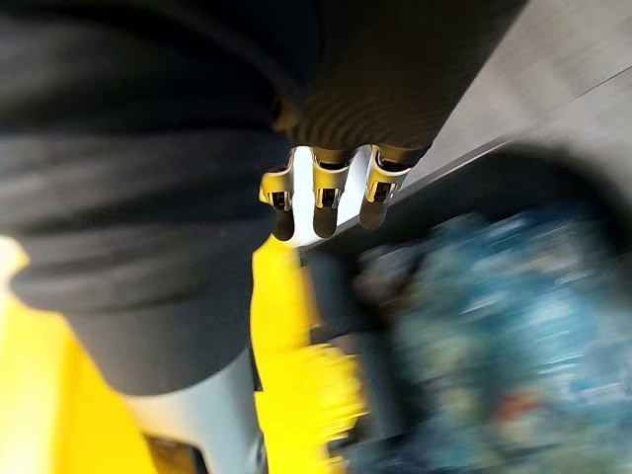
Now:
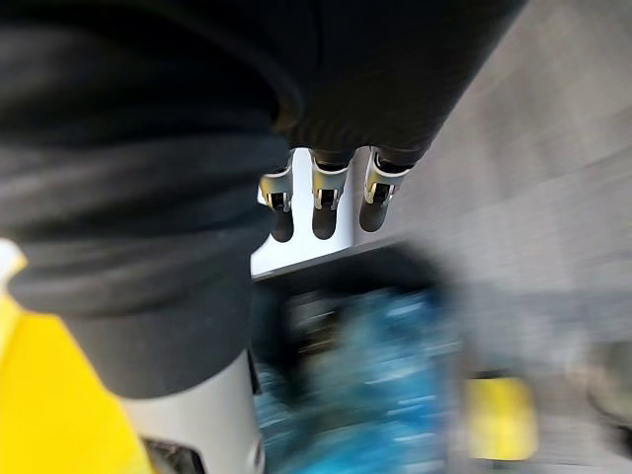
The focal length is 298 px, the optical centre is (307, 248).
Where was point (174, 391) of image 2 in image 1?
on the gripper
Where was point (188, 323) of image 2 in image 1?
on the gripper
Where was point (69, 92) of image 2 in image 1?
on the gripper
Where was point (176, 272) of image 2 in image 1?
on the gripper
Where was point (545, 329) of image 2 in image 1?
out of view
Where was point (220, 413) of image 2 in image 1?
on the gripper
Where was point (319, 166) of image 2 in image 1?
on the gripper
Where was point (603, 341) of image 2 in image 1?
out of view
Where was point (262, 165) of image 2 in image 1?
on the gripper
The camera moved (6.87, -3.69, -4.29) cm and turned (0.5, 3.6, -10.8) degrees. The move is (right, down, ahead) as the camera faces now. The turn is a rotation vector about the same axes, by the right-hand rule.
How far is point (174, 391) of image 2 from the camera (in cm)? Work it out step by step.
In image 1: it moves with the camera, so can't triangulate
Estimated depth: about 5.4 cm
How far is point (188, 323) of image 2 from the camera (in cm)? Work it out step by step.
In image 1: it moves with the camera, so can't triangulate
Estimated depth: about 5.3 cm
